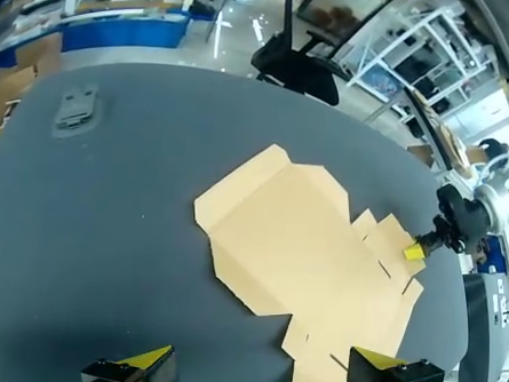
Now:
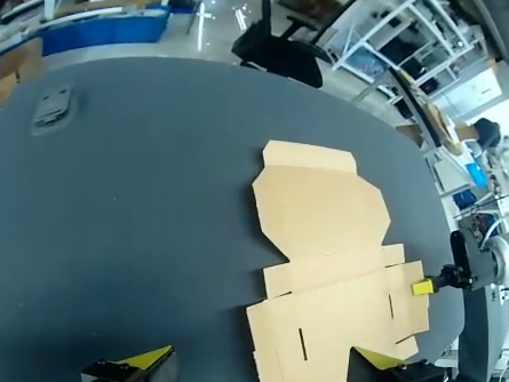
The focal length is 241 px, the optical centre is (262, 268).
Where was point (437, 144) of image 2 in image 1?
[448, 167]
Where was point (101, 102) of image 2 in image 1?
[125, 109]
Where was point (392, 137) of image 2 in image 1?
[408, 162]
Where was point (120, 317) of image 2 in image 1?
[143, 339]
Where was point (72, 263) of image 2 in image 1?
[93, 280]
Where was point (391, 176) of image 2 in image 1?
[407, 203]
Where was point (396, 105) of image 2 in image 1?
[407, 124]
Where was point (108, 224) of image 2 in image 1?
[132, 242]
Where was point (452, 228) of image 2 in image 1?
hidden
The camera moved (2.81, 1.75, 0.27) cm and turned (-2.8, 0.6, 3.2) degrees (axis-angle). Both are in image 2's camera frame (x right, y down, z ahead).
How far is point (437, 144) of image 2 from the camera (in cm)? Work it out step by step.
Same point in image 1: (448, 167)
Lens distortion: too large to triangulate
Estimated depth ≈ 96.9 cm
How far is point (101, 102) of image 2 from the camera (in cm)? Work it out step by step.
Same point in image 1: (125, 109)
Lens distortion: too large to triangulate
Estimated depth ≈ 23.6 cm
